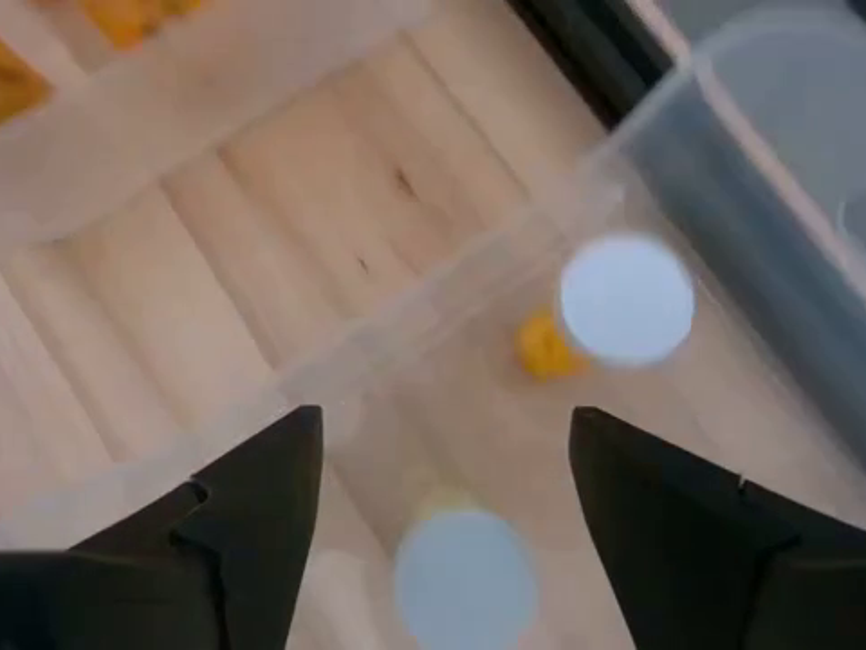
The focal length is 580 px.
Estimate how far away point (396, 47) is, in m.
0.19
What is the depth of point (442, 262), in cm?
18.2
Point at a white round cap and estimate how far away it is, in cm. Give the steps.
Pixel: (625, 286)
Opposite edges: (560, 299), (693, 299)
Size in the image = 693 - 560 = 133 px
Real size ~ 2.5 cm
Distance = focal length * real size / size in the image = 580 * 2.5 / 133 = 10.9 cm
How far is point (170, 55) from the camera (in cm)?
19.4
